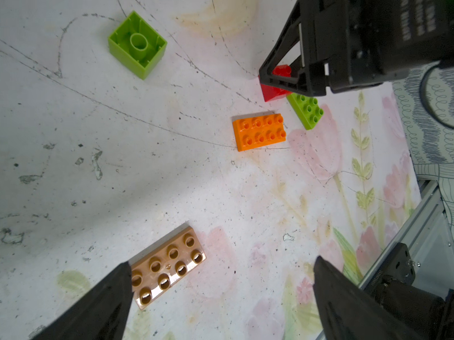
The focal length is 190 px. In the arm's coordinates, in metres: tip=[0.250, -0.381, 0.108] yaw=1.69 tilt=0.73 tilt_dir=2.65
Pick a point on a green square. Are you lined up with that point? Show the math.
Green square: at (304, 104)
Spot straight below the gripper: (181, 236)
Gap right in the picture ~ 0.159 m
Gap up in the picture ~ 0.141 m
Picture right, in the arm's axes = (cos(yaw), sin(yaw)) = (cos(1.69), sin(1.69)) = (-0.119, 0.993)
Picture up, in the arm's axes = (-sin(yaw), cos(yaw)) = (-0.993, -0.119)
Move = gap right * picture right + gap up * picture up = 0.159 * (-0.119, 0.993) + 0.141 * (-0.993, -0.119) = (-0.159, 0.141) m
New position = tip + move = (0.250, -0.381) + (-0.159, 0.141) = (0.091, -0.240) m
Length of the move = sqrt((-0.159)**2 + 0.141**2) = 0.213 m
Lined up (within 0.02 m)? 0.213 >= 0.02, so no
